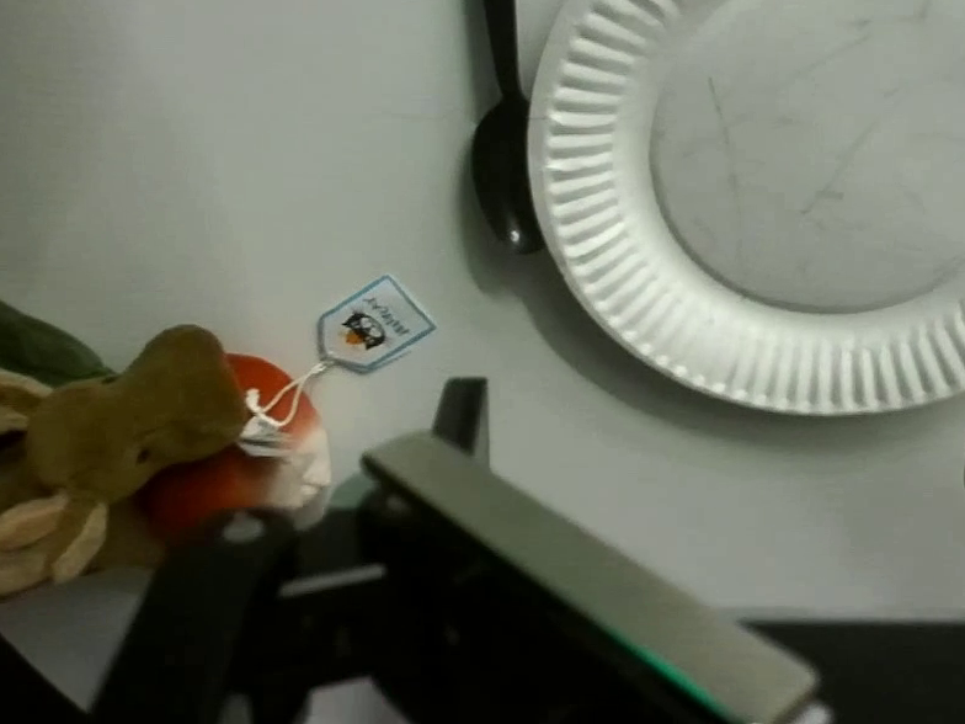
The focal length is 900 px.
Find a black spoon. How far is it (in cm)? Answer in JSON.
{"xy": [501, 184], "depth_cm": 33.6}
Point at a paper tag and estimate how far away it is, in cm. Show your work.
Pixel: (376, 325)
Endpoints: (349, 297), (392, 360)
Apparent span = √((392 − 349)² + (360 − 297)²) = 76 px
Actual span ≈ 3.5 cm
Depth = focal length × actual span ÷ apparent span = 900 × 3.5 ÷ 76 = 41.4 cm
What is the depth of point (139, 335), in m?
0.408
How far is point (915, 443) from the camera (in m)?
0.399
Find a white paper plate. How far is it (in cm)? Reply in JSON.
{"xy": [868, 94], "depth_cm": 31.6}
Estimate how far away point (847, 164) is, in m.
0.329
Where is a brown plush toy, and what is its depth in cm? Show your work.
Pixel: (36, 522)
Endpoints: (23, 377), (65, 580)
Apparent span = √((65 − 23)² + (580 − 377)²) = 207 px
Actual span ≈ 7.3 cm
Depth = focal length × actual span ÷ apparent span = 900 × 7.3 ÷ 207 = 31.7 cm
